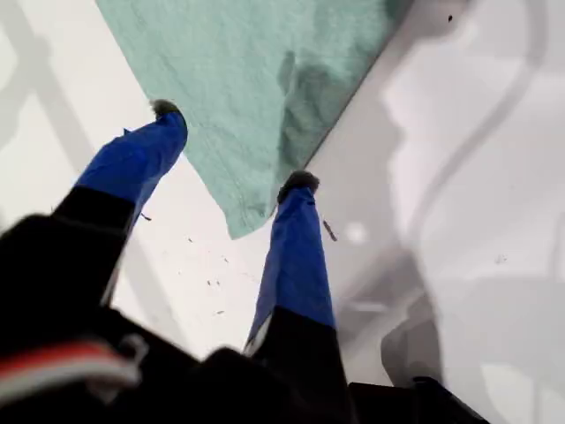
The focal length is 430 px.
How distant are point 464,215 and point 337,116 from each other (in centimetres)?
10.0

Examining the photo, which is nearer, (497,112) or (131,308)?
(497,112)

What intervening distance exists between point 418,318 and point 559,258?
9.1cm

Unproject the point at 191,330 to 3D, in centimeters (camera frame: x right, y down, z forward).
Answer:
(-7.5, 10.0, 36.8)

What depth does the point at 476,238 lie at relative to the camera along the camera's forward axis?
0.268 meters

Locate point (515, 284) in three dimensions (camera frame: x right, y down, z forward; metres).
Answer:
(0.144, 0.044, 0.267)

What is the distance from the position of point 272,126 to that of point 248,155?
0.028m

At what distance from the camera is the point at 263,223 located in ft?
1.047

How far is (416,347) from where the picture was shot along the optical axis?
298mm

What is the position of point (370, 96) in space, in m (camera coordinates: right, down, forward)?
(0.056, -0.072, 0.269)

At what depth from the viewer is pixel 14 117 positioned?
0.377 meters

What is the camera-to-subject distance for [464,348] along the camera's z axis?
28.7cm

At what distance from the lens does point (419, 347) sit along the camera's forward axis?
0.297 m

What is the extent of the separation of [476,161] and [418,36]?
80 mm

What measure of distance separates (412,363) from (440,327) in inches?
1.37

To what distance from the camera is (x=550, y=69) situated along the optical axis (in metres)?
0.234

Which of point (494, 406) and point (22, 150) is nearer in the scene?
point (494, 406)

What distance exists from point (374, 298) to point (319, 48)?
0.169 metres

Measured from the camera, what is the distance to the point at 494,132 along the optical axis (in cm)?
25.0

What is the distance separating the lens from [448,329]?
11.33 inches

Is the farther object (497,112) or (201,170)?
(201,170)
